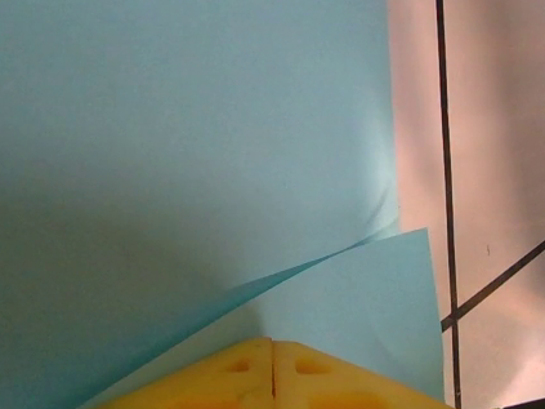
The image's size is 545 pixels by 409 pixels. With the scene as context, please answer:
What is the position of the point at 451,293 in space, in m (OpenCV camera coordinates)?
(0.053, 0.026, 0.152)

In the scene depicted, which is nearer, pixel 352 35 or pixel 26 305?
pixel 26 305

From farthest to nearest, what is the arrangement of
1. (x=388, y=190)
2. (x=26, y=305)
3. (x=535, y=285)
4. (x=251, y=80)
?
(x=535, y=285) → (x=388, y=190) → (x=251, y=80) → (x=26, y=305)

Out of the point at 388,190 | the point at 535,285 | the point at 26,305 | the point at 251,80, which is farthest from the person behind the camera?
the point at 535,285

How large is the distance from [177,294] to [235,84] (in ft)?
0.122

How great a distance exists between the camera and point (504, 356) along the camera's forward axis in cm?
18.5

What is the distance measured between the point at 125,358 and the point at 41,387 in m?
0.013

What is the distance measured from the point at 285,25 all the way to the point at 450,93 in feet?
0.219

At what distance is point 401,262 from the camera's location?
0.131 metres

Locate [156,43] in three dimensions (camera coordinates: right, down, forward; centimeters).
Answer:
(-1.8, -2.5, 7.7)

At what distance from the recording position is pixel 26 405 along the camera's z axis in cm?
6.8

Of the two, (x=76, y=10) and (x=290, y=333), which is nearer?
(x=76, y=10)

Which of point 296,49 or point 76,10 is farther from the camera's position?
point 296,49

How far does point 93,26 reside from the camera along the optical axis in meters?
0.070

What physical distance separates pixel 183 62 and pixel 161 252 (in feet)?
0.100

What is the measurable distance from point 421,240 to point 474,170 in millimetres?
35

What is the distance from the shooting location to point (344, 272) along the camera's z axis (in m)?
0.115

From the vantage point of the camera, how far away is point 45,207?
68mm

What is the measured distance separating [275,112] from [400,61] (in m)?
0.045

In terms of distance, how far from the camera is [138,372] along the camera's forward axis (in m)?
0.080

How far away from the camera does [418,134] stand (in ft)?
0.434

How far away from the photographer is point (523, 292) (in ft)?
0.635

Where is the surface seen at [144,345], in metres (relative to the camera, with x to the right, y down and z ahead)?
(-0.020, 0.022, 0.081)
